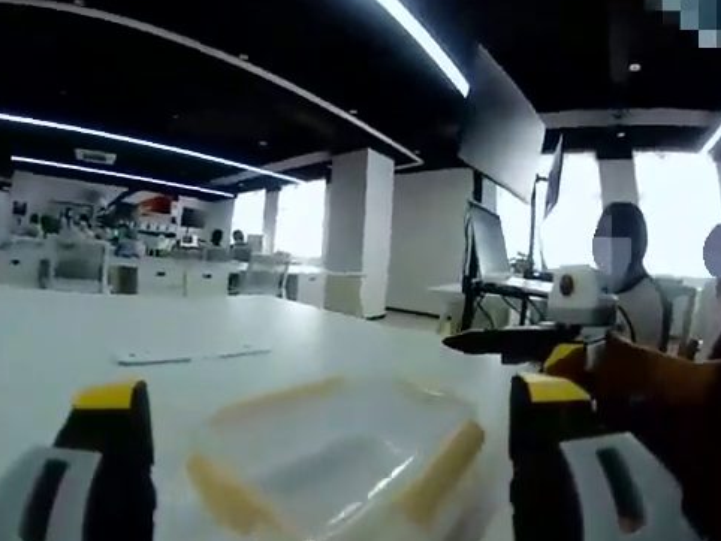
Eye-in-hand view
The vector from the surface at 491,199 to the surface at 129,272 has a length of 4.78 m.
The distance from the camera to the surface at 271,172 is 5.75 m.
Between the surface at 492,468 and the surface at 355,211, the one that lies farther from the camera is the surface at 355,211.
